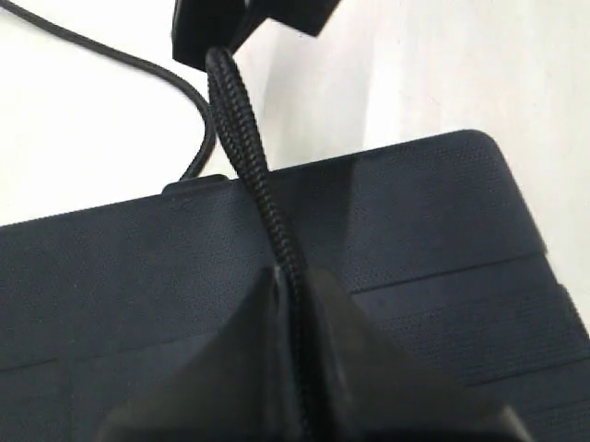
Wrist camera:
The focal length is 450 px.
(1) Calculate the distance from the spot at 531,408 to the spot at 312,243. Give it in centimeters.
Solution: 9.0
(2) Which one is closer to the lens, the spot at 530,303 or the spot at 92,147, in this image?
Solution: spot at 530,303
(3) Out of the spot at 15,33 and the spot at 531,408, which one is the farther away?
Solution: spot at 15,33
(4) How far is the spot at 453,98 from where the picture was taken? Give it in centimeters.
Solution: 27.0
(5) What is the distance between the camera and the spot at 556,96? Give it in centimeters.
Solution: 26.3
